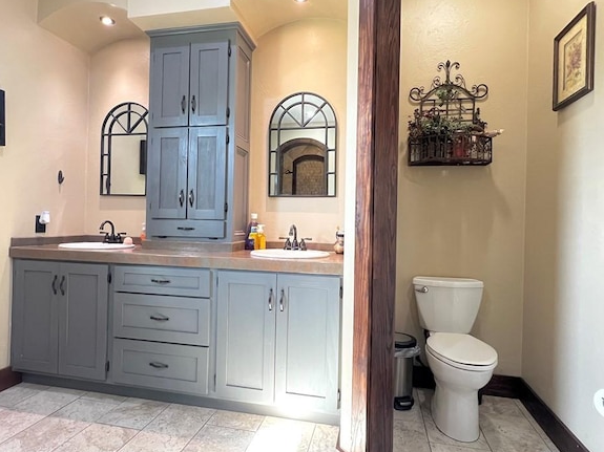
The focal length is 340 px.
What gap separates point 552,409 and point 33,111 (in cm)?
363

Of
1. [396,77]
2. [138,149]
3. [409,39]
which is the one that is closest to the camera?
[396,77]

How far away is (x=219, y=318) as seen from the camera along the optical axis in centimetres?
193

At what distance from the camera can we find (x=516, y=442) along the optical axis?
1.73 meters

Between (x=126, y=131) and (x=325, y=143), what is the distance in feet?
5.28

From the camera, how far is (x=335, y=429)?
182cm

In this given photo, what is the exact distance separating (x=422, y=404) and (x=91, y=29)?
346 cm

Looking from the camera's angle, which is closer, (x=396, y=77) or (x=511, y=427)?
(x=396, y=77)

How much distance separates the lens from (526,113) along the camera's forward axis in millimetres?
2144

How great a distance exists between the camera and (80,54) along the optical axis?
2704 mm

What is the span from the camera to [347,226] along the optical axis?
4.73 feet

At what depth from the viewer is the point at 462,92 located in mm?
2221

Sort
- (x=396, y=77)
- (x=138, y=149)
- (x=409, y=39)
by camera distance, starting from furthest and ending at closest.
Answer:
(x=138, y=149) → (x=409, y=39) → (x=396, y=77)

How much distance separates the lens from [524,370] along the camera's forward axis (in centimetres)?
213

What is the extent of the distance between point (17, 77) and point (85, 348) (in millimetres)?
1816

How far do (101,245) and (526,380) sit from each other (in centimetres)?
296

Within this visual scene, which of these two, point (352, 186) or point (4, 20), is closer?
point (352, 186)

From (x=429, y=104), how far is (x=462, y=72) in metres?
0.29

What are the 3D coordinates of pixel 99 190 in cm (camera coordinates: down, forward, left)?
(-29, 278, 165)

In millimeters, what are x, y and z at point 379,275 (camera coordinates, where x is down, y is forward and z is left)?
(183, 1278, -290)

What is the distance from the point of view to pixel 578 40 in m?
1.60

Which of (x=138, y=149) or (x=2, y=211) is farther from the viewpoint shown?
(x=138, y=149)

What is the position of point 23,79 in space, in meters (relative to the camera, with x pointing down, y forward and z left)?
(-0.98, 2.26, 1.86)
